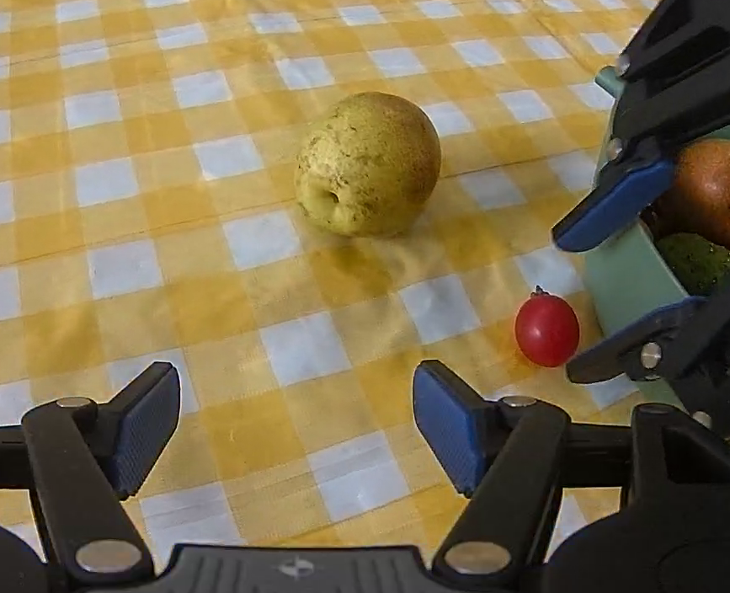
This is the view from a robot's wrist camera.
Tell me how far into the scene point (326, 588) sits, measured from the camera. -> 59mm.
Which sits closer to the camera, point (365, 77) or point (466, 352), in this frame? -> Point (466, 352).
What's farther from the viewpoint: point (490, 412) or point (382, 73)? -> Point (382, 73).
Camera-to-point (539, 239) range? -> 304mm.
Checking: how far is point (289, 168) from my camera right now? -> 302mm.
